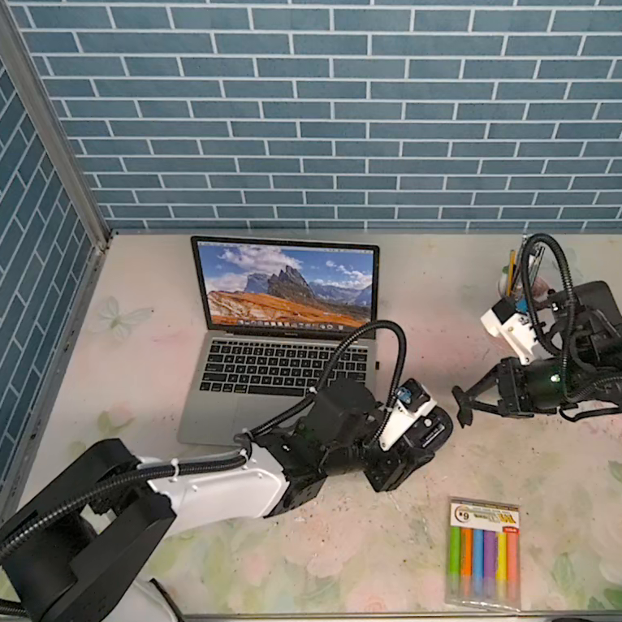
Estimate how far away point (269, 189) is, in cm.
119.0
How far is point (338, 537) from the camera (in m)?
0.854
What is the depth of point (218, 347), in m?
1.048
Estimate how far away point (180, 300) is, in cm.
112.5
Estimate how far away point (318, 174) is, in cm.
116.5
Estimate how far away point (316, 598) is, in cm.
80.2
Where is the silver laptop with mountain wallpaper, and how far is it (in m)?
(272, 318), 1.036 m
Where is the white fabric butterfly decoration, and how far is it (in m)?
(107, 306), 1.115 m
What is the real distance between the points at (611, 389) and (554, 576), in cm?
38.7
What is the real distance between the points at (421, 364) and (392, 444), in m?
0.303
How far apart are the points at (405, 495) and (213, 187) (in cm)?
68.9
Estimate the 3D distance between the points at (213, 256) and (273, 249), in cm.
10.1
